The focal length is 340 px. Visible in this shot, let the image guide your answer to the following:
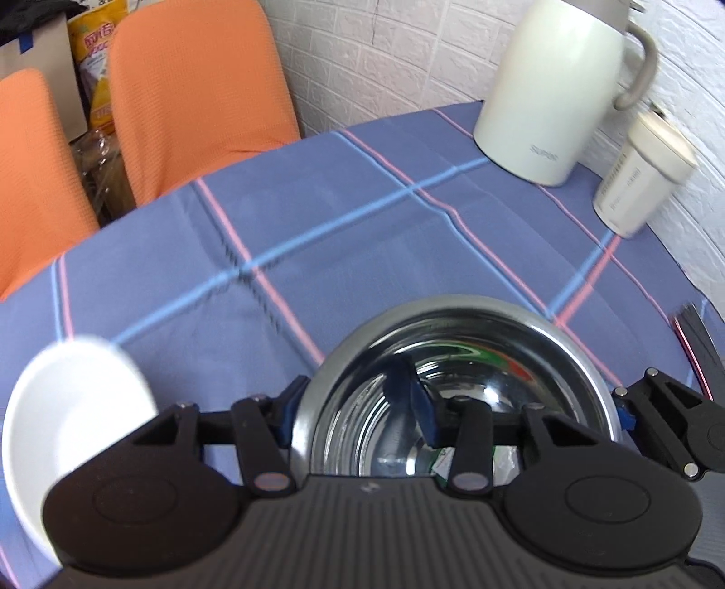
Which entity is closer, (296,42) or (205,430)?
(205,430)

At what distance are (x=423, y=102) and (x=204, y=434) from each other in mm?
624

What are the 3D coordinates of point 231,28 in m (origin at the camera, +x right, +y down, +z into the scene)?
(-0.285, -0.546, 0.465)

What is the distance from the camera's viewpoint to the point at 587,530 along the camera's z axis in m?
0.041

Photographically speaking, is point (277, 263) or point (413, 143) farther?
point (413, 143)

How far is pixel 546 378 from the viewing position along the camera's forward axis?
0.141m

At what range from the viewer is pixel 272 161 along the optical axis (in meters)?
0.283

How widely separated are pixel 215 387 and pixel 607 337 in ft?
0.947

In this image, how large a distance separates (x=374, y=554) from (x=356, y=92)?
79.0 centimetres

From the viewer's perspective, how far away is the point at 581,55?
0.686 ft

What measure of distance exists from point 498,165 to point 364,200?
17.5 centimetres

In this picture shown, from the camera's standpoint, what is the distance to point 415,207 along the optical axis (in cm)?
27.2

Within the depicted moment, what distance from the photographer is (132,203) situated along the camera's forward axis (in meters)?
0.703

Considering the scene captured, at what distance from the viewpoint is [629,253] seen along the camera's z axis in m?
0.301

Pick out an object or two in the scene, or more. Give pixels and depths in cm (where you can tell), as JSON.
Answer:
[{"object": "tall cream thermos jug", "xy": [553, 90], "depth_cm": 24.7}, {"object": "blue checked cloth", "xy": [317, 217], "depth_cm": 25.0}, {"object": "white bowl", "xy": [68, 421]}, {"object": "small lidded cup", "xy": [639, 181], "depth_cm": 25.7}, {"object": "shiny steel bowl", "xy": [476, 357], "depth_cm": 15.0}]

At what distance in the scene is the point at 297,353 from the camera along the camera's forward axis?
0.189 metres

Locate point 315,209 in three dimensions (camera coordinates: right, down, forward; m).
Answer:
(-0.045, -0.071, 0.254)

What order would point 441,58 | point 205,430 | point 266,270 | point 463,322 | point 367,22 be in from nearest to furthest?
point 205,430 < point 463,322 < point 266,270 < point 441,58 < point 367,22
